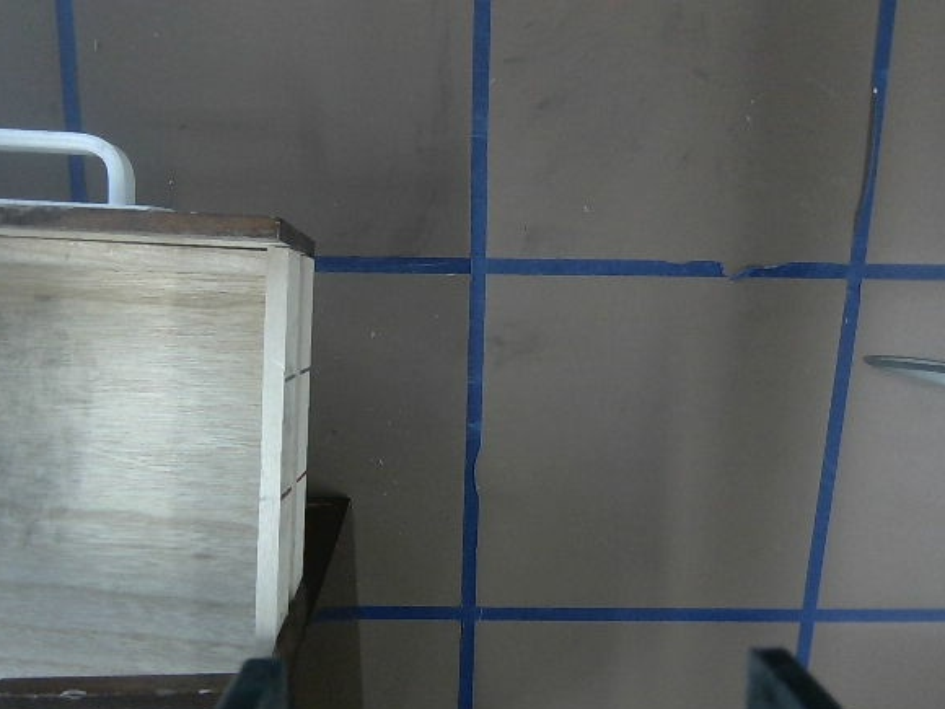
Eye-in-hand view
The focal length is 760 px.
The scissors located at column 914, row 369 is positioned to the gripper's right.
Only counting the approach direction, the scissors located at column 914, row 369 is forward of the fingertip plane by 34 cm.
